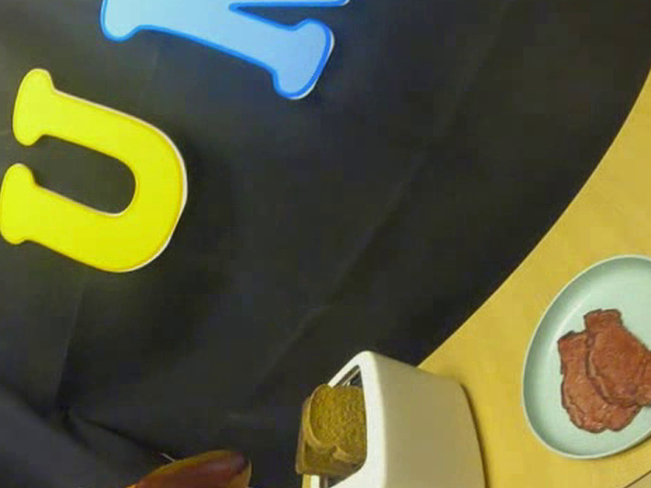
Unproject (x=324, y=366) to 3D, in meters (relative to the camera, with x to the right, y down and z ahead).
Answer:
(0.004, 0.207, 0.668)

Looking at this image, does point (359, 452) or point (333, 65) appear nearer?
point (359, 452)

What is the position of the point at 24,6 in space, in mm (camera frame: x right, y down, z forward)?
(-348, -378, 423)

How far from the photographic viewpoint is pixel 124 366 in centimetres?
69.7

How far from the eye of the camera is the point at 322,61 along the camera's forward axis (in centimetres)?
47.1

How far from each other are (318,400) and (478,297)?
0.29 m

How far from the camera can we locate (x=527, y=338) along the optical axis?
474mm

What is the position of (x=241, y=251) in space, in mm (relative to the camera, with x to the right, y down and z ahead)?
(-111, 10, 591)

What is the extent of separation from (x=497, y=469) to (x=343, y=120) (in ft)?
1.48

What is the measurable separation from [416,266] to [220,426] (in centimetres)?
47.7

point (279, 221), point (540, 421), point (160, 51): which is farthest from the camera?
point (279, 221)

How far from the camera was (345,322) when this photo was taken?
633mm

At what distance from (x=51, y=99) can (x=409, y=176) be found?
0.47 m

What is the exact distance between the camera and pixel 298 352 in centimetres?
65.9

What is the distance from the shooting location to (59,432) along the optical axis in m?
0.73

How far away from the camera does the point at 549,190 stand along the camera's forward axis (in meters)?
0.52

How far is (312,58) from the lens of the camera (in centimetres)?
46.9

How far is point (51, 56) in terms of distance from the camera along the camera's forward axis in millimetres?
462

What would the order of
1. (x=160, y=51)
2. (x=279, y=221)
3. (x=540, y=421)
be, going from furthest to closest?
(x=279, y=221) > (x=160, y=51) > (x=540, y=421)

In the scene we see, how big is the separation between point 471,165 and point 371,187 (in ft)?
0.42

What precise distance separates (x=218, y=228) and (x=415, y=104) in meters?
0.30

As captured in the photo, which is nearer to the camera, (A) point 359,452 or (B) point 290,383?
(A) point 359,452

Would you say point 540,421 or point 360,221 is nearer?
point 540,421
